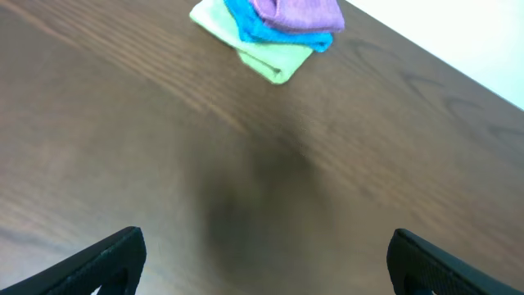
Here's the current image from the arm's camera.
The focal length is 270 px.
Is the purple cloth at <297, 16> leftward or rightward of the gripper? right
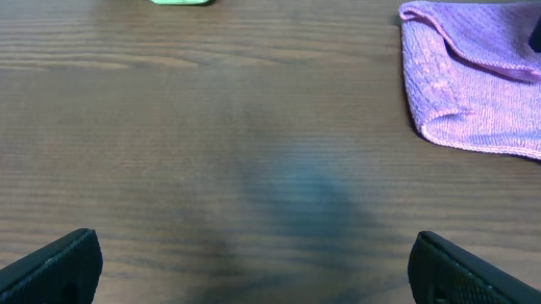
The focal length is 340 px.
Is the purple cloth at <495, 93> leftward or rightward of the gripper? right
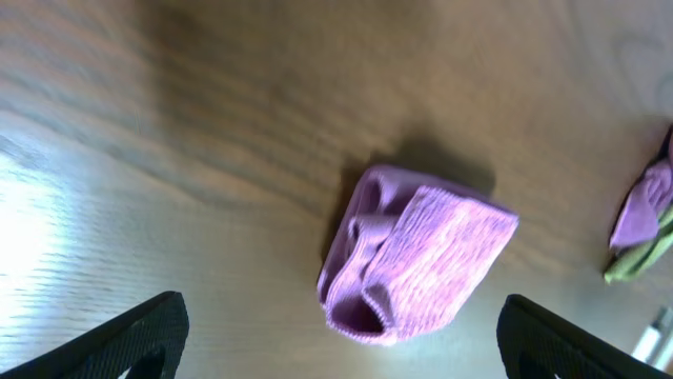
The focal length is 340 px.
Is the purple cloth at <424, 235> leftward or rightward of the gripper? right
